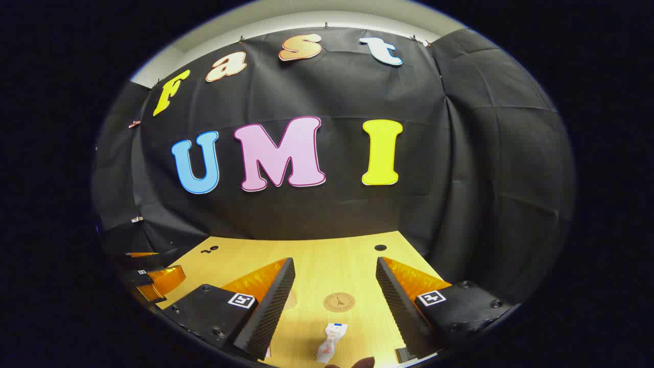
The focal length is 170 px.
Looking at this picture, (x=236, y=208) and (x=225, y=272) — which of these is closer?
(x=225, y=272)

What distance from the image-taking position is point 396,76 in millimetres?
516

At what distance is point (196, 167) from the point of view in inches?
24.38

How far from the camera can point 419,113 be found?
57.8cm

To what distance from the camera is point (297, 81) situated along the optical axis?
52.0 cm

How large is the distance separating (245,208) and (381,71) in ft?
3.123

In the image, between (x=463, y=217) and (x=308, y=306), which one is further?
(x=463, y=217)

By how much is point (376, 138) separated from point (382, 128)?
2.34 inches

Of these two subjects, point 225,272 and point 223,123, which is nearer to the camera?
point 225,272

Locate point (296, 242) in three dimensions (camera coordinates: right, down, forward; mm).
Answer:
(-158, 300, 757)

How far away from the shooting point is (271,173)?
652mm

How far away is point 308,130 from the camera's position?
59.9 cm

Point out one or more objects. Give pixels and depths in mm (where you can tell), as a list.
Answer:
- coaster (339,301): 342 mm
- toothpaste (329,343)

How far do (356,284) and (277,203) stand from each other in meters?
0.496

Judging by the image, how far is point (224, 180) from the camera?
658mm

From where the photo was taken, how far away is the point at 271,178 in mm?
660

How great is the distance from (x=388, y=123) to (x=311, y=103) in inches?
12.86

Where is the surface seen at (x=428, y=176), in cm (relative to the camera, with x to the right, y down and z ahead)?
(47.7, -6.6, 66.9)
